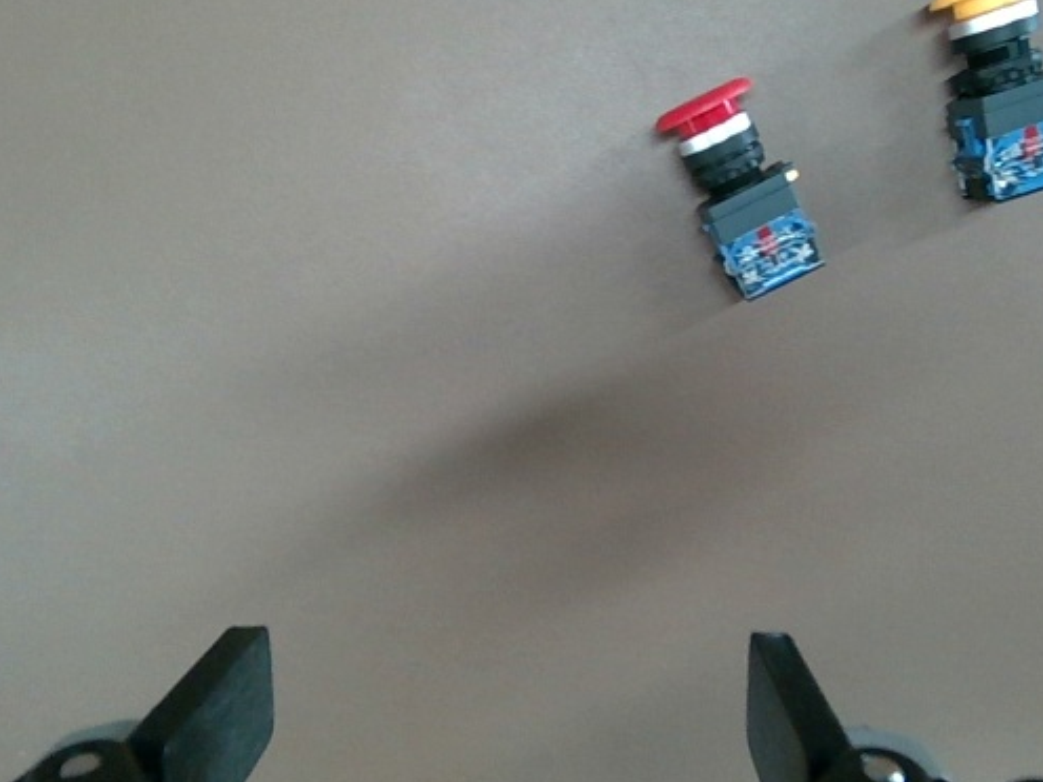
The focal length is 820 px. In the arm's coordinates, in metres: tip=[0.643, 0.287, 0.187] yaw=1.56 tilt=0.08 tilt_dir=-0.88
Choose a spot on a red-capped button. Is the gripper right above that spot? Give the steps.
Red-capped button: at (713, 108)
Where the gripper would land: (567, 424)
Offset right in the image ≈ 0.057 m
Offset up in the image ≈ 0.126 m
Image right, in the arm's axes = (cos(yaw), sin(yaw)) = (cos(1.56), sin(1.56)) = (0.011, 1.000)
Image up, in the arm's axes = (-sin(yaw), cos(yaw)) = (-1.000, 0.011)
Move = offset right × image right + offset up × image up = 0.057 × (0.011, 1.000) + 0.126 × (-1.000, 0.011) = (-0.125, 0.058) m
New position = tip + move = (0.643, 0.287) + (-0.125, 0.058) = (0.518, 0.345) m
Length of the move = √((-0.125)² + 0.058²) = 0.138 m
Lined up (within 0.02 m)? 0.138 ≥ 0.02, so no
